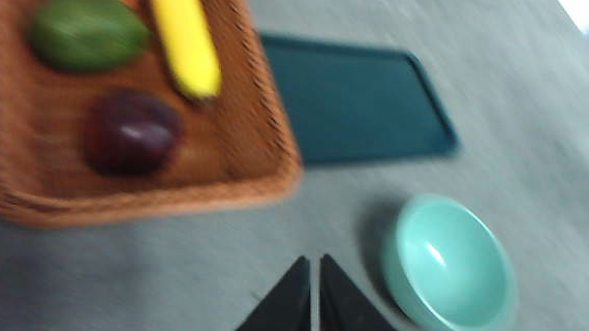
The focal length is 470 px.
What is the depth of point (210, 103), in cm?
40.3
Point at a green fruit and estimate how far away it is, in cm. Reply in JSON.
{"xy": [82, 32], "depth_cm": 32.5}
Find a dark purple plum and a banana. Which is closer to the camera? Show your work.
Dark purple plum: at (132, 129), depth ≈ 29.6 cm
Banana: at (182, 26), depth ≈ 38.3 cm
Depths: 29.6 < 38.3
Closer to the camera: dark purple plum
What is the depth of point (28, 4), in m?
0.359
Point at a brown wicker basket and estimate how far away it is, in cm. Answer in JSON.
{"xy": [238, 156], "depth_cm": 37.7}
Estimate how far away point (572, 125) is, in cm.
76.7
